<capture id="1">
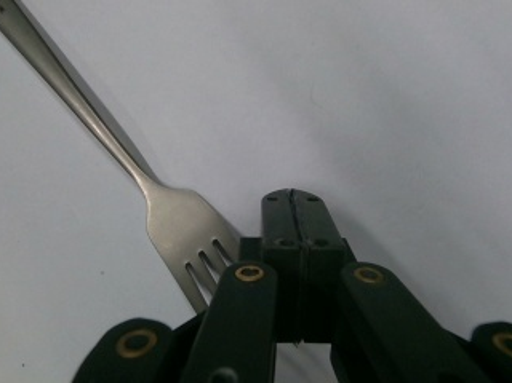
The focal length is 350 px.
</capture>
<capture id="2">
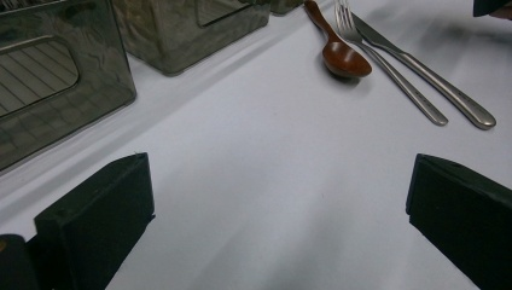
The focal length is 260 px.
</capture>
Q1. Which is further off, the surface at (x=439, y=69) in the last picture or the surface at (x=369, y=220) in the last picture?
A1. The surface at (x=439, y=69) in the last picture

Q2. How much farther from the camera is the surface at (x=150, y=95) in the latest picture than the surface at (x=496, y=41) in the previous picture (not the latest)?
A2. 87 millimeters

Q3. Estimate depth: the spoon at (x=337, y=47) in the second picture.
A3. 246 millimeters

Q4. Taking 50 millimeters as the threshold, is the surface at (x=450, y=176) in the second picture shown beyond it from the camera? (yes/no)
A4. Yes

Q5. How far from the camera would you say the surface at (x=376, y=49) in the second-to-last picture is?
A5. 122 millimeters

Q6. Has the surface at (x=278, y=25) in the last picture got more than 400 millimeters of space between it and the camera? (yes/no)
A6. No

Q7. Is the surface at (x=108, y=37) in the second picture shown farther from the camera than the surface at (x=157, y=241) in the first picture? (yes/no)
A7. Yes

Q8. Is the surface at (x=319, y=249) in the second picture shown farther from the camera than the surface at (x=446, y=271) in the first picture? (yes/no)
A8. Yes

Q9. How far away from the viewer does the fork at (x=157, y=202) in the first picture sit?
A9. 120 millimeters

